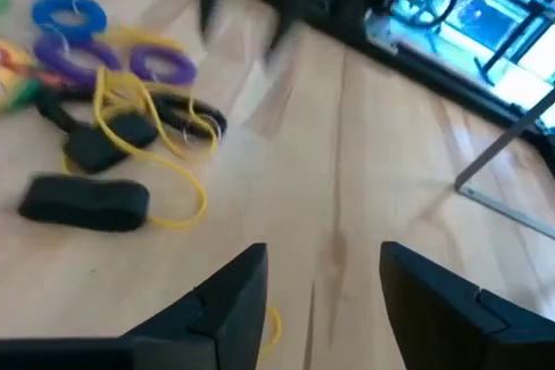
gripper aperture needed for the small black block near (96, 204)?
approximately 2.3 centimeters
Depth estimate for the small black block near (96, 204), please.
approximately 17.5 centimeters
